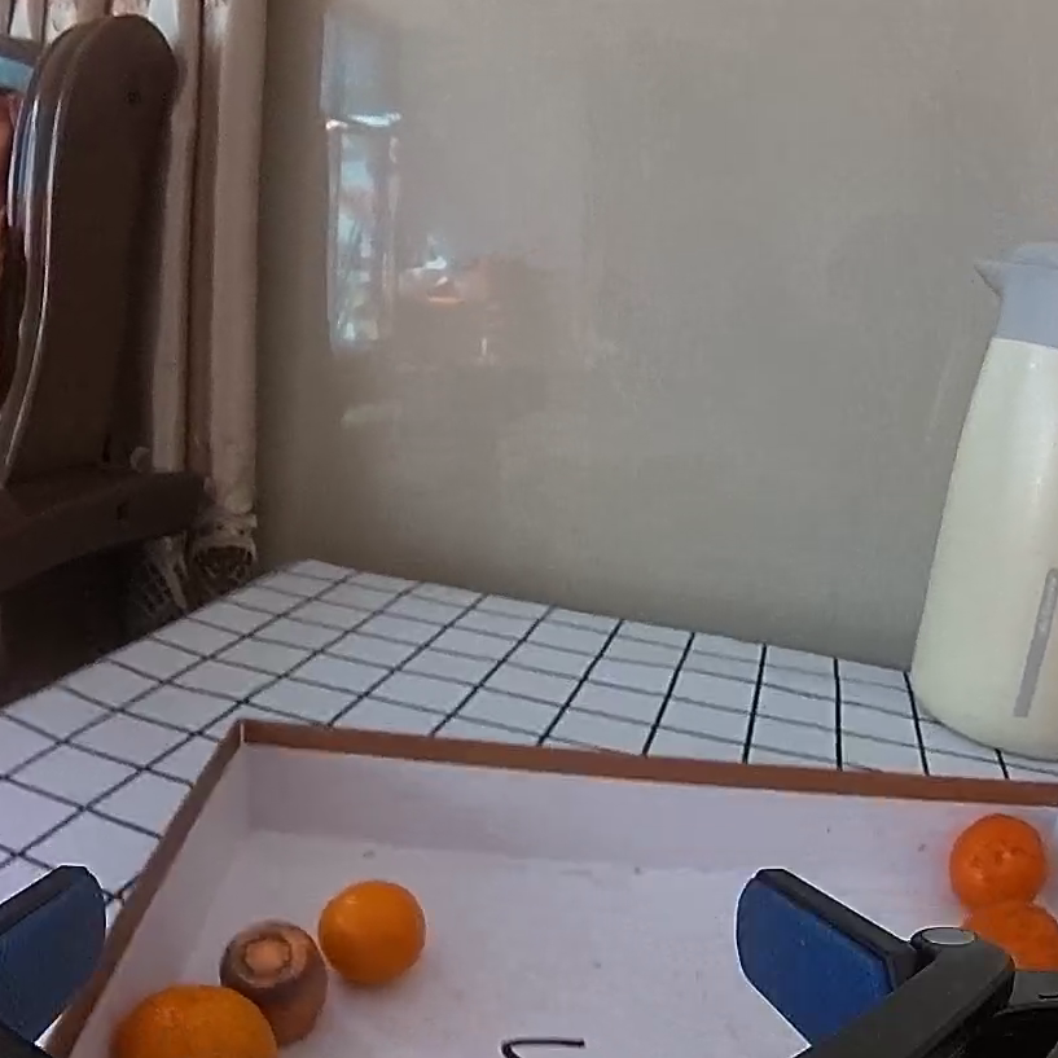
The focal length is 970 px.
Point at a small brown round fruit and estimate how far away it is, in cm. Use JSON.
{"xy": [270, 961], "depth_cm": 24.6}
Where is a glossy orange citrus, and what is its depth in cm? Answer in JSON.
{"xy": [996, 861], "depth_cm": 30.3}
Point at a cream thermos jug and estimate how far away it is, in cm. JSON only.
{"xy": [1046, 547], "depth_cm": 41.4}
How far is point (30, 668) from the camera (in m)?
0.574
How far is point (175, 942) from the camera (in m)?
0.267
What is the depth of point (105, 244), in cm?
59.6
